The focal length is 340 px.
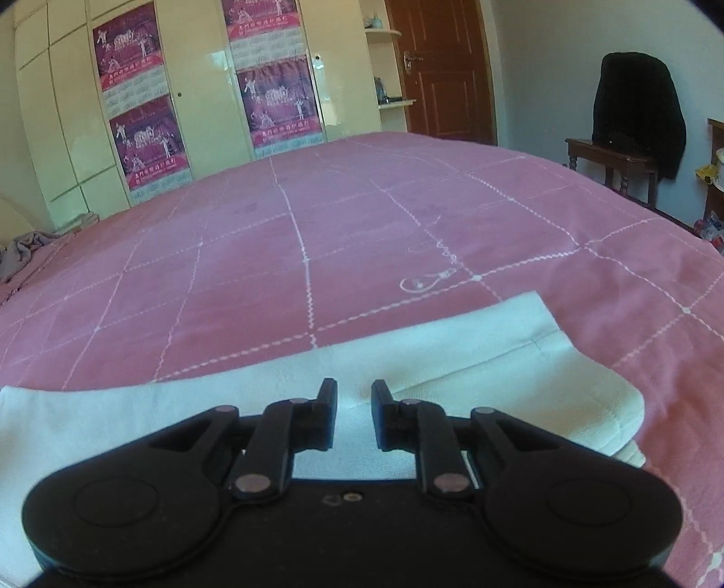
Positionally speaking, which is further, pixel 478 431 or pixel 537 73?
pixel 537 73

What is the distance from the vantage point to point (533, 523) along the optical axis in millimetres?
41

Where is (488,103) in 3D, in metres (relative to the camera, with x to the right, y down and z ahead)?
(1.115, -1.697, 2.268)

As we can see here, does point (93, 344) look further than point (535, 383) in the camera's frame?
Yes

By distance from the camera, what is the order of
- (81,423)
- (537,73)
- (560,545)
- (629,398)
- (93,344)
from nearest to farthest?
1. (560,545)
2. (629,398)
3. (81,423)
4. (93,344)
5. (537,73)

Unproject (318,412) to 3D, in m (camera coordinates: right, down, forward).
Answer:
(-0.011, 0.032, 0.100)

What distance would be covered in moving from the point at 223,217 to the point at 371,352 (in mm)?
463

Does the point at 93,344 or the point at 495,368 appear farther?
the point at 93,344

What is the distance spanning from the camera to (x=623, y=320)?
0.195m

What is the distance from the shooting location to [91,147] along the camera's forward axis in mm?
1301

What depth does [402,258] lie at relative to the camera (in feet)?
1.064

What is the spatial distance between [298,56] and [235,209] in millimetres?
1443

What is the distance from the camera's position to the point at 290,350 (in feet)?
0.797

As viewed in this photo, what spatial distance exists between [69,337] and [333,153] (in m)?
0.790

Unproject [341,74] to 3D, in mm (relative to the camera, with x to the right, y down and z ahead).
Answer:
(-76, -1293, 1550)

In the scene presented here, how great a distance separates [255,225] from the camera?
1.594ft

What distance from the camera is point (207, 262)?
416mm

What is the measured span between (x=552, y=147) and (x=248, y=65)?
6.922 feet

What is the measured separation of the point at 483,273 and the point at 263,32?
1861mm

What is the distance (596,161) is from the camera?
1.218m

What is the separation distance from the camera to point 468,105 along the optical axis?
7.361ft

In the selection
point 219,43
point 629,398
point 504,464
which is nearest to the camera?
point 504,464

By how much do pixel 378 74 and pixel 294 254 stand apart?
2.180 meters
